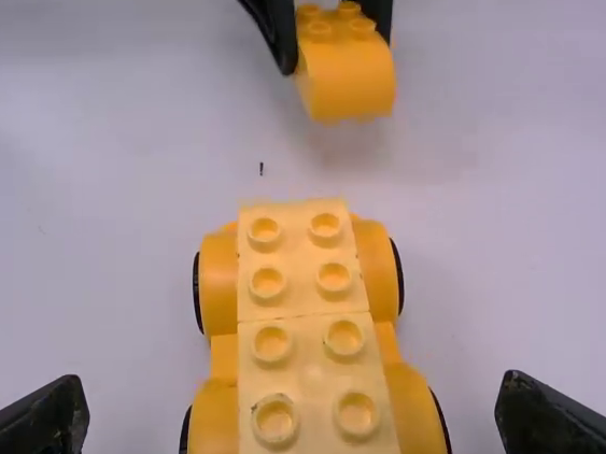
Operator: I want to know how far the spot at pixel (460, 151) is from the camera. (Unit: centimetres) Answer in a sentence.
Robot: The spot at pixel (460, 151) lies at roughly 19.4 centimeters from the camera.
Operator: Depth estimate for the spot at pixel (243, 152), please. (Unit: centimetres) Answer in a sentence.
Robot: Seen from the camera, the spot at pixel (243, 152) lies at a depth of 19.6 centimeters.
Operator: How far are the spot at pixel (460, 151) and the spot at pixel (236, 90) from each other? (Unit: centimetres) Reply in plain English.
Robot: Straight-line distance, the spot at pixel (460, 151) to the spot at pixel (236, 90): 11.9 centimeters.
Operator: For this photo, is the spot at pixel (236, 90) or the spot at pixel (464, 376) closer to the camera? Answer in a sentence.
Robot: Looking at the spot at pixel (236, 90) and the spot at pixel (464, 376), the camera sits closer to the spot at pixel (464, 376).
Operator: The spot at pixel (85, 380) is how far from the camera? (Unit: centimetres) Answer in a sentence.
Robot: Relative to the camera, the spot at pixel (85, 380) sits at a depth of 12.8 centimeters.
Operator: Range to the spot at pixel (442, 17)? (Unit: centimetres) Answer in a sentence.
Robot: The spot at pixel (442, 17) lies at roughly 27.7 centimeters from the camera.
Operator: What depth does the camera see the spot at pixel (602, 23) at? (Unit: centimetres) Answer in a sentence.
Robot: The photo places the spot at pixel (602, 23) at a depth of 26.7 centimeters.
